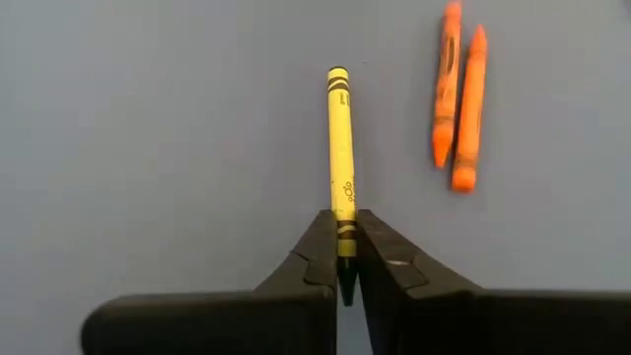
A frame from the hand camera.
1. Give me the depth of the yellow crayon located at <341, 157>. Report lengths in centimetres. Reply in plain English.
Maybe 11.3 centimeters.
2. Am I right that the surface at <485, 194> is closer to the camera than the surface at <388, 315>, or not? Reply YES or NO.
NO
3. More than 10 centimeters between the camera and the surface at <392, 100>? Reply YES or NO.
YES
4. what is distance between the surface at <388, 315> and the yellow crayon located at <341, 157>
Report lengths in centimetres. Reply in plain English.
Straight line: 5.7 centimeters.
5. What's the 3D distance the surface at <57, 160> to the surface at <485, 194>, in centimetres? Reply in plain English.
Looks like 17.5 centimeters.
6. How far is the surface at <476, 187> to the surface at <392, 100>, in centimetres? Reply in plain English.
5.4 centimeters or so.
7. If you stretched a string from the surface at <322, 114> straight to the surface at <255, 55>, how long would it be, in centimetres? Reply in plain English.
Best guess: 4.4 centimeters.
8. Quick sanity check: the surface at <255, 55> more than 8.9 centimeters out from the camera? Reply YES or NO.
YES
